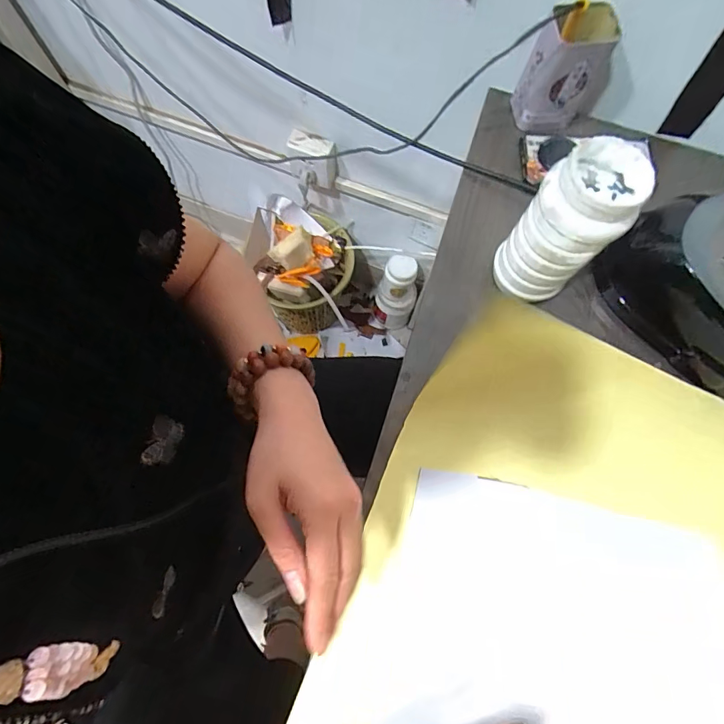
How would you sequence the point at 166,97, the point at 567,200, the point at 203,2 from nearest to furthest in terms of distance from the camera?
the point at 567,200 < the point at 203,2 < the point at 166,97

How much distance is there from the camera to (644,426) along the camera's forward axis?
0.429 m

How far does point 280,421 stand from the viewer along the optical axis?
0.988 feet

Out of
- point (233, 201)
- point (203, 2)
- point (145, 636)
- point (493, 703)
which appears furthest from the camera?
point (233, 201)

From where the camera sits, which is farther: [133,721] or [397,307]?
[397,307]

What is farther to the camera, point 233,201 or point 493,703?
point 233,201

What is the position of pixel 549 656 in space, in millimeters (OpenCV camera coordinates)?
(172, 270, 383)

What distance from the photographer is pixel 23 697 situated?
21.1 cm

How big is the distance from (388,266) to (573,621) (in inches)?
31.31

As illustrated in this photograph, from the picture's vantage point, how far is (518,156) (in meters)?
0.505

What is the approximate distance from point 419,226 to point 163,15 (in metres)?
0.579

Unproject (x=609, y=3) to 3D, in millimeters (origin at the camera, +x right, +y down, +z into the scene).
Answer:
(234, -339, 395)

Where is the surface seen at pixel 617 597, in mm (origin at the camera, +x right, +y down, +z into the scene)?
(240, 221, 392)

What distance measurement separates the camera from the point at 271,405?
1.003 feet

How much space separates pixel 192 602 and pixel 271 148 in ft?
2.611

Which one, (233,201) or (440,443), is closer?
(440,443)

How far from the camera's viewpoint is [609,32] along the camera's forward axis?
0.443 meters

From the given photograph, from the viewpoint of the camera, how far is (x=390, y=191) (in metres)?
0.829

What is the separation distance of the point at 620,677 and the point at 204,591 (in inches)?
15.90

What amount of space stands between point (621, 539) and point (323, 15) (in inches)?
31.00

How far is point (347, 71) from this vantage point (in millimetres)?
717

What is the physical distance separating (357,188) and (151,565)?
75.3cm

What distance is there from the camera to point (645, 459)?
0.430 metres
